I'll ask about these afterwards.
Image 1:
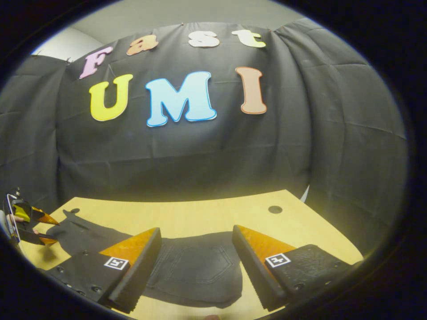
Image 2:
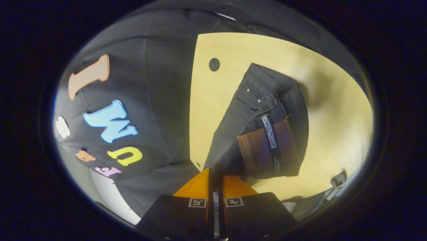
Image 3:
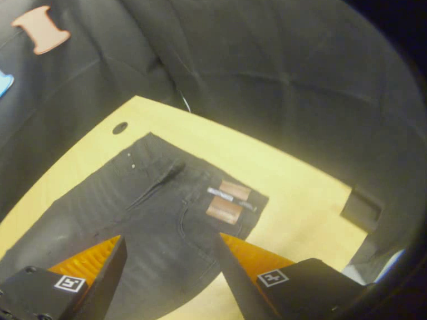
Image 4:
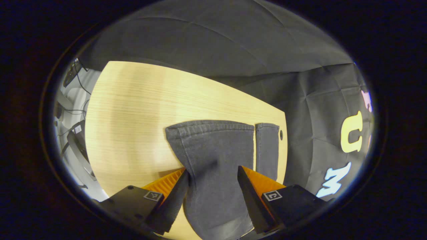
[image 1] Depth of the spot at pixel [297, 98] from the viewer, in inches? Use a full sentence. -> Along the camera's viewing axis, the spot at pixel [297, 98] is 25.5 in out.
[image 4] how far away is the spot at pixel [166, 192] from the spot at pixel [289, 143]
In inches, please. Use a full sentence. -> The direct distance between the spot at pixel [289, 143] and the spot at pixel [166, 192] works out to 37.9 in.
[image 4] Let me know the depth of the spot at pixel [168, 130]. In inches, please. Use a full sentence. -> The range from the camera to the spot at pixel [168, 130] is 6.5 in.
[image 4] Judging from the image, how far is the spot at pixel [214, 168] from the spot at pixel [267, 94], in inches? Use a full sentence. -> From the spot at pixel [214, 168] to the spot at pixel [267, 94] it is 43.6 in.
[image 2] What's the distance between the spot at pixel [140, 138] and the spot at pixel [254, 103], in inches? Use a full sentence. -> The segment joining the spot at pixel [140, 138] and the spot at pixel [254, 103] has a length of 31.0 in.
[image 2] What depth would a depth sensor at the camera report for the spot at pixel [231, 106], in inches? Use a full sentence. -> The picture puts the spot at pixel [231, 106] at a depth of 14.2 in.
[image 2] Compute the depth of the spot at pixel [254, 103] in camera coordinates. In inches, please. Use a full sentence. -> The picture puts the spot at pixel [254, 103] at a depth of 11.0 in.
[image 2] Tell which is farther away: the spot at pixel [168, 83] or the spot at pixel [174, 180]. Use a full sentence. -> When the spot at pixel [168, 83] and the spot at pixel [174, 180] are compared by camera distance, the farther is the spot at pixel [174, 180].
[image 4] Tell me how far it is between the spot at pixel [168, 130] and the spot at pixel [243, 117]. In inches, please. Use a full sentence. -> distance from the spot at pixel [168, 130] to the spot at pixel [243, 117] is roughly 8.3 in
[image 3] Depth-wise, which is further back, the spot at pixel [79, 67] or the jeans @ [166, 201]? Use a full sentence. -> Ranking the spot at pixel [79, 67] and the jeans @ [166, 201] by depth, the farther comes out as the spot at pixel [79, 67].
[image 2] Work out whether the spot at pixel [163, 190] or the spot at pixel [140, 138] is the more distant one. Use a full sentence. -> Between the spot at pixel [163, 190] and the spot at pixel [140, 138], the more distant from the lens is the spot at pixel [163, 190].
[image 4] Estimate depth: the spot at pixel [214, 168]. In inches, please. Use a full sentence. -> By my estimate, the spot at pixel [214, 168] is 7.7 in from the camera.
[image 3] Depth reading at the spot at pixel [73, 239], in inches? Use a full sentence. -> The distance between the lens and the spot at pixel [73, 239] is 9.0 in.
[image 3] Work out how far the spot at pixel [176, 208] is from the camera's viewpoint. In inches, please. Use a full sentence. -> The estimated depth of the spot at pixel [176, 208] from the camera is 9.4 in.
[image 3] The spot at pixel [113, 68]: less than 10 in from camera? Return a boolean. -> false
